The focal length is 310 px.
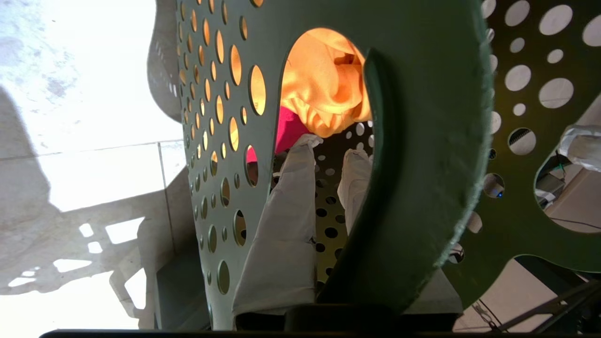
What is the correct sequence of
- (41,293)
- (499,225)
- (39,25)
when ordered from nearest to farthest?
1. (499,225)
2. (39,25)
3. (41,293)

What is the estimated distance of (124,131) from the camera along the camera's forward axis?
0.44 metres

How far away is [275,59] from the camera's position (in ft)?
0.38

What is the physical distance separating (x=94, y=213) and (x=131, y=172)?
0.09 metres

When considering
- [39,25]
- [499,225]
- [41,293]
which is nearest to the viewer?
[499,225]

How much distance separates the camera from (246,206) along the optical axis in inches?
6.23

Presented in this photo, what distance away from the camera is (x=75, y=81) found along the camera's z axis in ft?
1.26

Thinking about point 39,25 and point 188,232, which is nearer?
point 39,25

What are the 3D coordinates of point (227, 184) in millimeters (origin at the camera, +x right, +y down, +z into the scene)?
(-46, 7, 188)

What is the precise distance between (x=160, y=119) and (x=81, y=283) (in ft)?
1.04

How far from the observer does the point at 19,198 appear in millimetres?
408

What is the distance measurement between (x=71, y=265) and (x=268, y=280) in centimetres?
56.2

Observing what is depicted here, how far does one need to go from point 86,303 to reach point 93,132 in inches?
12.66

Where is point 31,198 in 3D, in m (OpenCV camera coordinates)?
(-0.373, 0.036, 0.415)

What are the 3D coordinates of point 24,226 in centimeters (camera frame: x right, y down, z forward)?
(-39.2, 7.7, 42.5)

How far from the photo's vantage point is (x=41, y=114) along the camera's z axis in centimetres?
38.1

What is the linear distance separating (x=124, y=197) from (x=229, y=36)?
0.42m

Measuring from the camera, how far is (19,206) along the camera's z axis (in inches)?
16.21

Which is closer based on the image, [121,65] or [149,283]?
[121,65]

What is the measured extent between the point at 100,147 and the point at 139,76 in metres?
0.12

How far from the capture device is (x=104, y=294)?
21.38 inches

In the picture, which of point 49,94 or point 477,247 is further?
point 49,94

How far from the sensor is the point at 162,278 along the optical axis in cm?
54.1
